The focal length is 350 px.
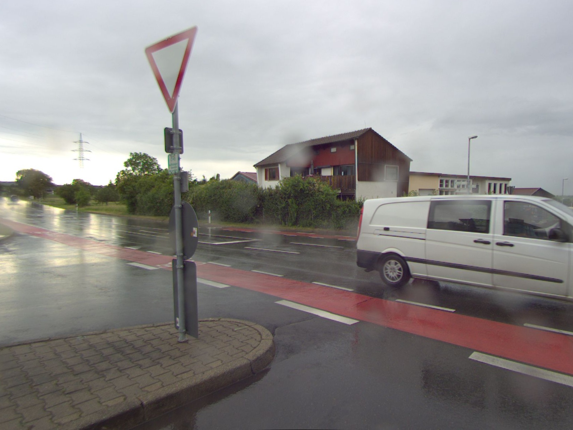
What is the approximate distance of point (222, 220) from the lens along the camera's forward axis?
29405mm

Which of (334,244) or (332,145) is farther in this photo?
(332,145)

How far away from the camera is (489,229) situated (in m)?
5.92

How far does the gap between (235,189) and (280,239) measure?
6105 mm

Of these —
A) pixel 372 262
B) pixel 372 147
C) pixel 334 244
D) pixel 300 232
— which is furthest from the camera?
pixel 372 147

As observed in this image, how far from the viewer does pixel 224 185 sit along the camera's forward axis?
3123 centimetres

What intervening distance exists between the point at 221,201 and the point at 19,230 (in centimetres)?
1427

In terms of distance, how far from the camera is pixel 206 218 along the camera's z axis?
31.8m

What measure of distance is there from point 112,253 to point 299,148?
27.9m

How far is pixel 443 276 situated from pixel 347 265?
214 cm

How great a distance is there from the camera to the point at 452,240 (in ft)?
20.7

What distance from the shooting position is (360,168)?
32.0m

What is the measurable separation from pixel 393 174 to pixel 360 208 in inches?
1127

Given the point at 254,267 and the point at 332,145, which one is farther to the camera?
the point at 332,145

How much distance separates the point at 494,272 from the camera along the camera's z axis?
19.2 ft

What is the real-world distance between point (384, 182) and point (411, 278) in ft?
92.9

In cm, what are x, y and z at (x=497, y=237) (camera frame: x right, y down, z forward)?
(360, 37, 583)

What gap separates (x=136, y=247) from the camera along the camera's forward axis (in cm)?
1362

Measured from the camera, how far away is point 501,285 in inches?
228

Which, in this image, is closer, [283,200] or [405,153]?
[283,200]

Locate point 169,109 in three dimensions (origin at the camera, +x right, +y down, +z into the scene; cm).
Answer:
(-117, -101, 361)

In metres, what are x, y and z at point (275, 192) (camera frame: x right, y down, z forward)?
(-0.82, -1.71, 27.52)

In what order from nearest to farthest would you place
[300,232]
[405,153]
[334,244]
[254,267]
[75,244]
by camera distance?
[334,244] < [254,267] < [75,244] < [300,232] < [405,153]
